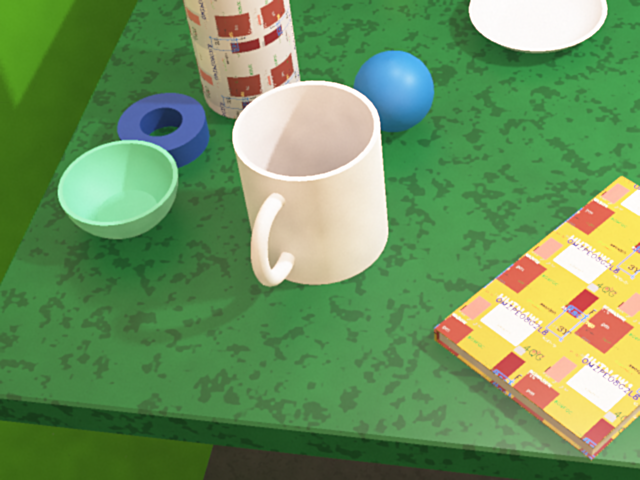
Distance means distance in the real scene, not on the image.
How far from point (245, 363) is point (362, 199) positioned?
0.408 ft

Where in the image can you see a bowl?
(119, 188)

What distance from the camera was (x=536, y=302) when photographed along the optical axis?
2.342 ft

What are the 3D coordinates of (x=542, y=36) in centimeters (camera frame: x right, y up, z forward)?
(17.2, 15.7, 90.2)

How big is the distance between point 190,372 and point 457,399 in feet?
0.54

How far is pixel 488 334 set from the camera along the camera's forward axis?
0.70 m

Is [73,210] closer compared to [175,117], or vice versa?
[73,210]

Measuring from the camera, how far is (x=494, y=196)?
79.6 centimetres

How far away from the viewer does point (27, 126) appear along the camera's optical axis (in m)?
1.07

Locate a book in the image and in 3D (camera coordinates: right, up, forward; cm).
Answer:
(565,324), at (14.7, -5.1, 70.0)

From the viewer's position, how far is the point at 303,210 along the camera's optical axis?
2.321 feet

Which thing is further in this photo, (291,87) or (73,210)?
(73,210)

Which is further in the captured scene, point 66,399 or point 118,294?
point 118,294

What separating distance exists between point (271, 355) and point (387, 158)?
187 millimetres

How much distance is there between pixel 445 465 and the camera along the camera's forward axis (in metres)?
0.68

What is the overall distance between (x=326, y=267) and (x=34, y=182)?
44.6 centimetres

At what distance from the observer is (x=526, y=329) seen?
70.1 centimetres

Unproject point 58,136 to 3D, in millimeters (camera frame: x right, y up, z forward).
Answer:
(-255, 101, 1136)

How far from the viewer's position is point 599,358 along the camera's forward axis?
26.81 inches
